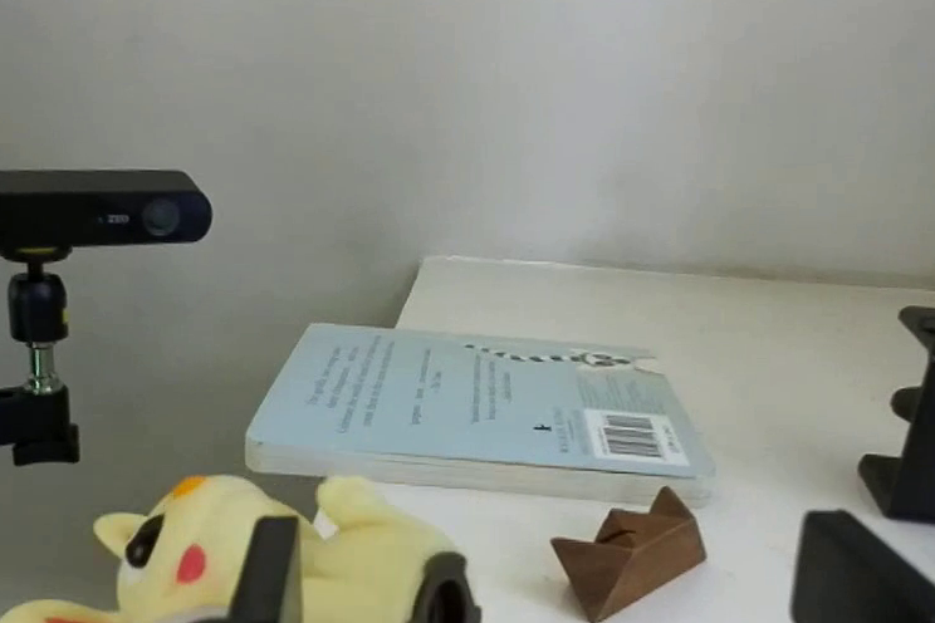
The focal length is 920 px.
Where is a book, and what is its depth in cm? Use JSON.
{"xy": [400, 406], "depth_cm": 41.3}
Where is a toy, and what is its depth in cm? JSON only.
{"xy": [645, 550], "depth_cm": 28.8}
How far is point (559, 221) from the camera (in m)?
0.788
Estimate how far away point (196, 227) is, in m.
0.497
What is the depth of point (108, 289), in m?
0.826
